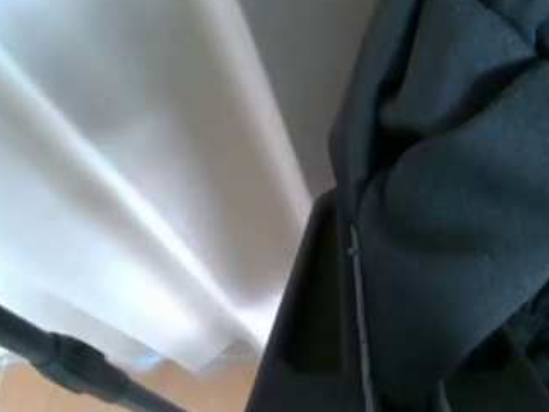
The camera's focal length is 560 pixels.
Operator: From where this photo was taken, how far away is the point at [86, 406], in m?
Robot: 1.37 m
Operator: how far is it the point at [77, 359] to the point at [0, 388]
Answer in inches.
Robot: 50 in
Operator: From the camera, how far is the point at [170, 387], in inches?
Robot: 52 in
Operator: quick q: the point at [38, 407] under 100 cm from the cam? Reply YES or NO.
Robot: NO
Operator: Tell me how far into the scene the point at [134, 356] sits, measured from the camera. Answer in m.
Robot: 1.28 m
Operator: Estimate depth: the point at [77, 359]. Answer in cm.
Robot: 40 cm
